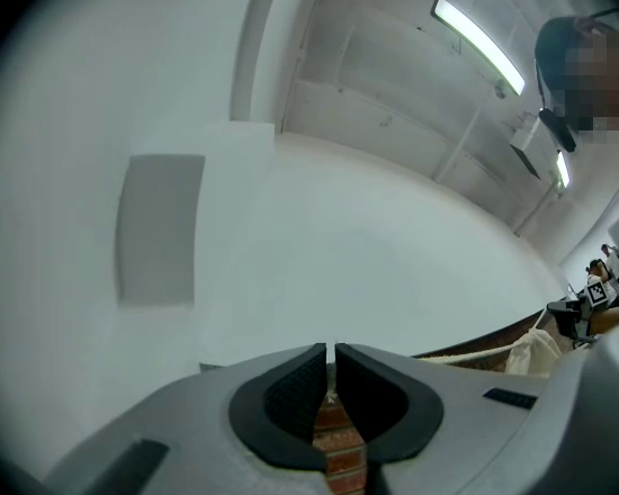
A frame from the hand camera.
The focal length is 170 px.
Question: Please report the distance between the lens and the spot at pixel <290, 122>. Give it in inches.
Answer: The range from the camera to the spot at pixel <290, 122> is 54.0 in.

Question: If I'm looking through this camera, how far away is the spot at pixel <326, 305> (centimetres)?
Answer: The estimated depth of the spot at pixel <326, 305> from the camera is 34.3 cm.

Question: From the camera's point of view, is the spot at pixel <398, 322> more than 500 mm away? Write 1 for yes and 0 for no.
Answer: 0

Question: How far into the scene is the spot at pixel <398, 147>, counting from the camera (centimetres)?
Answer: The depth of the spot at pixel <398, 147> is 147.8 cm.

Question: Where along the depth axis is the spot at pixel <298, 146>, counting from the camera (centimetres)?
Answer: The spot at pixel <298, 146> sits 111.7 cm from the camera.

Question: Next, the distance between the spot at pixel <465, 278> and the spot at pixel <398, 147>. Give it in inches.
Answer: A straight line from the spot at pixel <465, 278> to the spot at pixel <398, 147> would be 60.4 in long.

